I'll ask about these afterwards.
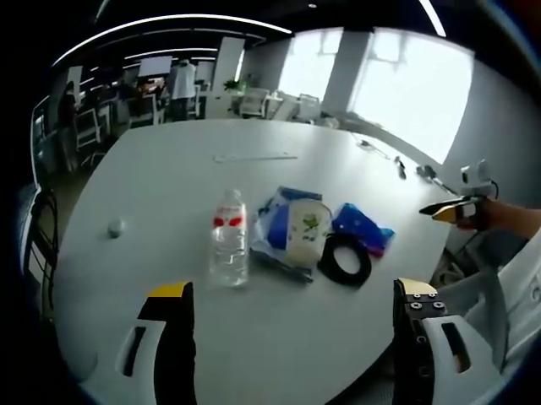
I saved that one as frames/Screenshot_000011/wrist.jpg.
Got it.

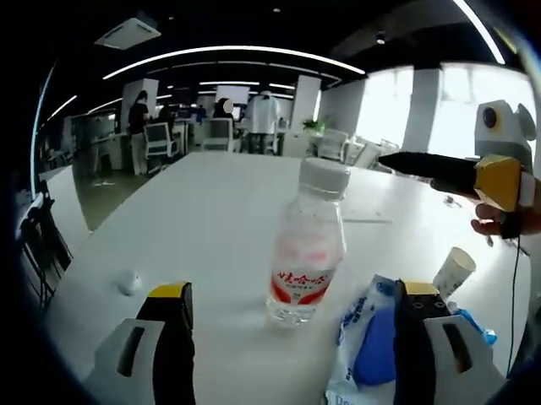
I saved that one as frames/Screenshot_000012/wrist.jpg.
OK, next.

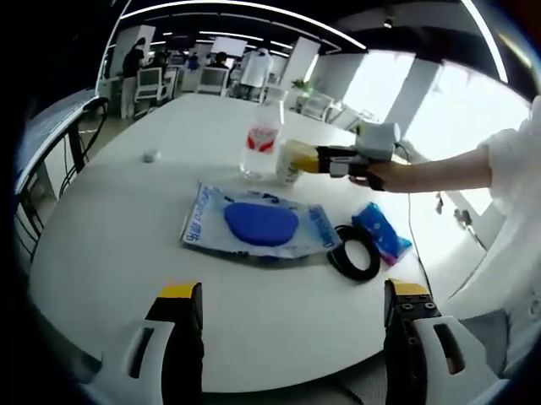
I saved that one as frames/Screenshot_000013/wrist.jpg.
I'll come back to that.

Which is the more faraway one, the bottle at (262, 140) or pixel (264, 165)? pixel (264, 165)
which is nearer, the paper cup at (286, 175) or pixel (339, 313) pixel (339, 313)
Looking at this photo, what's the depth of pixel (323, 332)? about 16.7 cm
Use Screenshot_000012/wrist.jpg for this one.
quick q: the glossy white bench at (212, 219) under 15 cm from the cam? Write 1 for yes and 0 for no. 0
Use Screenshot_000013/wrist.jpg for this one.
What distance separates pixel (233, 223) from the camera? about 23.1 cm
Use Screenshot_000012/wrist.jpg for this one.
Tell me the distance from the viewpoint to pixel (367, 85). about 335.3 cm
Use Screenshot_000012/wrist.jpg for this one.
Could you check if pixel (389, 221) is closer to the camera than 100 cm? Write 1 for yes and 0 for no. 1
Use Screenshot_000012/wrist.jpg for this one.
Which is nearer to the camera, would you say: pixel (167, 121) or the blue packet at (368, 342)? the blue packet at (368, 342)
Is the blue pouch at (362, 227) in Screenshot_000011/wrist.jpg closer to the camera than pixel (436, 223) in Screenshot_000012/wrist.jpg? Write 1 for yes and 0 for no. 1
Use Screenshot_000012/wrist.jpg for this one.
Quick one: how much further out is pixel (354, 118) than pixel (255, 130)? about 163.2 cm
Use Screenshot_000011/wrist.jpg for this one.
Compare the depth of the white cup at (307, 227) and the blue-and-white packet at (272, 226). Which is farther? the blue-and-white packet
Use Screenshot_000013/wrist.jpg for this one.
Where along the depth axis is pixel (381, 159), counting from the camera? about 28.7 cm
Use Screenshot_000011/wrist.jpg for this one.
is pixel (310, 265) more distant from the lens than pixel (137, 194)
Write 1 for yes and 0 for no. 0
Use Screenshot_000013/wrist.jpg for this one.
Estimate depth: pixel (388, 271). about 27.4 cm
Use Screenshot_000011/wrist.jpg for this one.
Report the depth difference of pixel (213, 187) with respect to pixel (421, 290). about 30.8 cm
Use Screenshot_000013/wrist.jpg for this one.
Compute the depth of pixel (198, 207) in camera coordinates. about 22.0 cm
